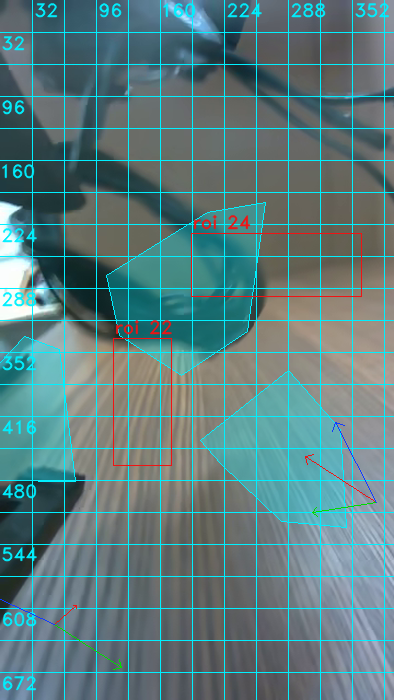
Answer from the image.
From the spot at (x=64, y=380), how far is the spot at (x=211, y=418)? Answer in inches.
8.8 in
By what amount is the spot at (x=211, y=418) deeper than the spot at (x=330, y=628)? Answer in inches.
5.8 in
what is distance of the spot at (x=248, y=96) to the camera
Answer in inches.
31.1 in
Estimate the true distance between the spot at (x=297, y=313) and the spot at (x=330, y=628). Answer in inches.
16.2 in
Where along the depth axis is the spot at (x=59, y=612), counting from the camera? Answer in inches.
5.5 in
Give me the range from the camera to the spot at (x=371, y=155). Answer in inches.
32.0 in
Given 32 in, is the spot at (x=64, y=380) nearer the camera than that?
yes
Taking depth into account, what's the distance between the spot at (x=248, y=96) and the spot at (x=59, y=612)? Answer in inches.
37.2 in
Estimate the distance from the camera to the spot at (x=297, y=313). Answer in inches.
19.3 in
